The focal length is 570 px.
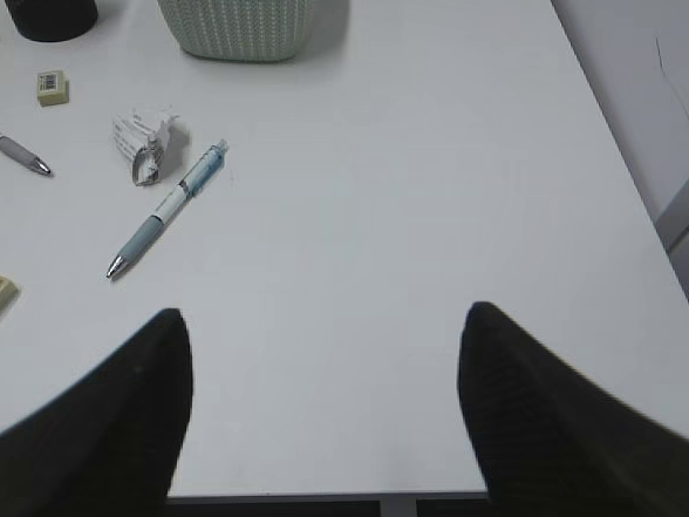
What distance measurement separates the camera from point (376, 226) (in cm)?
42.5

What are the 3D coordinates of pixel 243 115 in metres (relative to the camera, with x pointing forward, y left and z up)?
(0.488, 0.087, 0.123)

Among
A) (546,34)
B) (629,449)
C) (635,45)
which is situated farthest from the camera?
(546,34)

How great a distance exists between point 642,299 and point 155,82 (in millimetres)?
429

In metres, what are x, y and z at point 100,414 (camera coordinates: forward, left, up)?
(0.080, 0.034, -0.021)

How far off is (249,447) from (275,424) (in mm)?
19

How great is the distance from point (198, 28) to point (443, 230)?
0.278 meters

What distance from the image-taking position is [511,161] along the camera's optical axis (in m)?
0.469

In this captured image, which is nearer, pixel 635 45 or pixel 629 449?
pixel 629 449

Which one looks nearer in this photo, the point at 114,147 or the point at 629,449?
the point at 629,449

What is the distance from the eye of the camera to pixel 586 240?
1.399 feet

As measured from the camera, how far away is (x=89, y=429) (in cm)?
7.6

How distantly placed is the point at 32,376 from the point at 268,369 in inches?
5.58

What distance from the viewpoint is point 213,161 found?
44.9 cm

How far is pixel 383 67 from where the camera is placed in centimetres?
53.1

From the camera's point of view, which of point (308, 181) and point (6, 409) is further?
point (308, 181)

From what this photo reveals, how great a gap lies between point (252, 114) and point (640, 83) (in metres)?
0.331

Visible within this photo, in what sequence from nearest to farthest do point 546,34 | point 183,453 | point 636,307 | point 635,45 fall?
point 183,453 → point 636,307 → point 635,45 → point 546,34

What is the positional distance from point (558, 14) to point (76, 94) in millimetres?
498

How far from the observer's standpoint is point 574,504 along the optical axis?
75 mm

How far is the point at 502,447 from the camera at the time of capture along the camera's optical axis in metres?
0.101

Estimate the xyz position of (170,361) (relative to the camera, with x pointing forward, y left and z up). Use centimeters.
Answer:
(10.5, 3.1, -1.9)

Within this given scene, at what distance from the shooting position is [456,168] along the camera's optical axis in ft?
1.516
